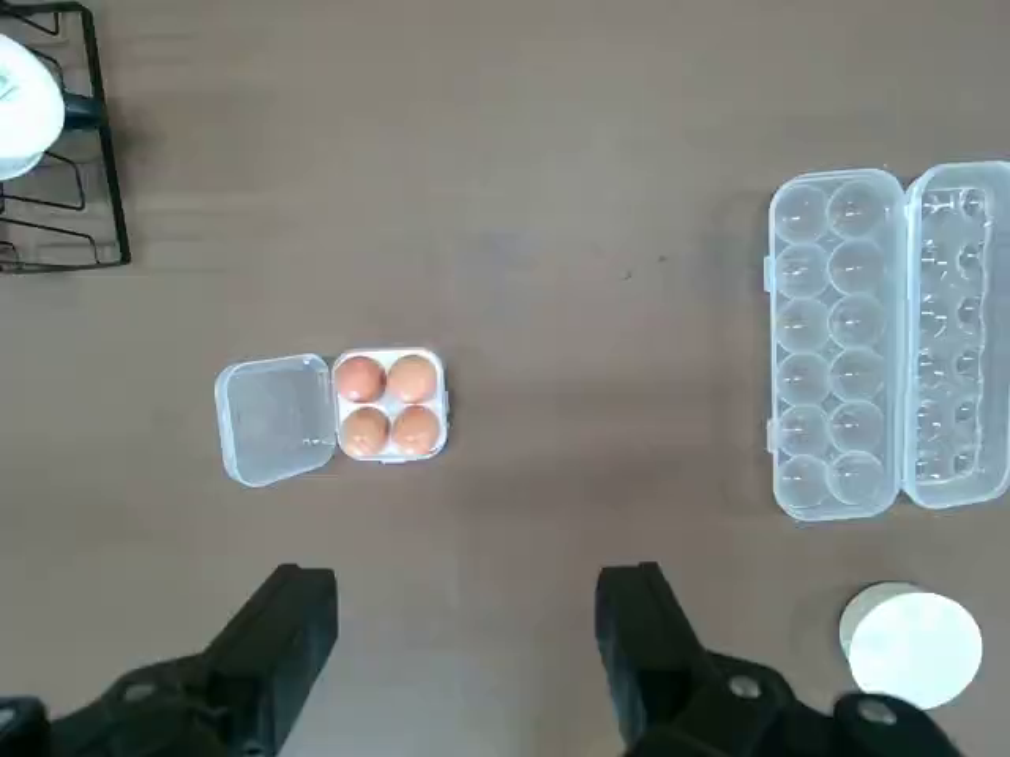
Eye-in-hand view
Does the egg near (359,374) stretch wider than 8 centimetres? no
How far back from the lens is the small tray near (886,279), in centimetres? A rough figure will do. Roughly 53 centimetres.
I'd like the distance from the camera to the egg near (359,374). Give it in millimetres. 529 millimetres or so.
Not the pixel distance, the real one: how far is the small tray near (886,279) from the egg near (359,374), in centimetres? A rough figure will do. Roughly 47 centimetres.
